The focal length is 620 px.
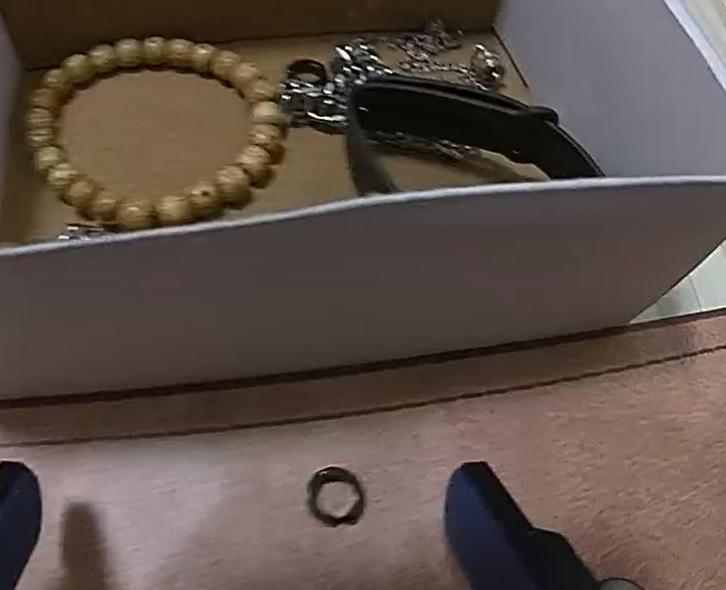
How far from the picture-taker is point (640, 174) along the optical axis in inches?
5.68

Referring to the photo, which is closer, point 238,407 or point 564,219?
point 564,219

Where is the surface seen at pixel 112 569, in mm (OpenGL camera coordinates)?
(-53, -61, -118)

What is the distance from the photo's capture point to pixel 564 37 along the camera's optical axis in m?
0.17

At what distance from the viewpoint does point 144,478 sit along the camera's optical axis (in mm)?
128

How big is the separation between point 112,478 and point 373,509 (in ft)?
0.19

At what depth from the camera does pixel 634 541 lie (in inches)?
5.35

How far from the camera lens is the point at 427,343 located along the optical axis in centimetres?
14.1

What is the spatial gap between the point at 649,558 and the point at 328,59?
0.17 metres

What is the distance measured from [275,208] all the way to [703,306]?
5.15 inches

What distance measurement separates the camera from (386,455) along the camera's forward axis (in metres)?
0.14

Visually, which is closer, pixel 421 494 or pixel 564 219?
pixel 564 219

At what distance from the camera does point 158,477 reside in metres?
0.13

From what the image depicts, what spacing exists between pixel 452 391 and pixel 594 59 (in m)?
0.10

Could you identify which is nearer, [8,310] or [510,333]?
[8,310]

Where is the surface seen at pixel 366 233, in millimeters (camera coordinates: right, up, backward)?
(1, 9, -88)

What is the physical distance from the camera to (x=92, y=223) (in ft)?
0.50

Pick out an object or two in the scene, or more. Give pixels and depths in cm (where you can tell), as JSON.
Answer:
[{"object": "wooden bead bracelet", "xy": [156, 146]}, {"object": "small dark ring", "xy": [336, 495]}, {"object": "black strap", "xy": [467, 121], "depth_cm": 15.8}, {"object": "white cardboard box", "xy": [237, 290], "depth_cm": 9.6}]
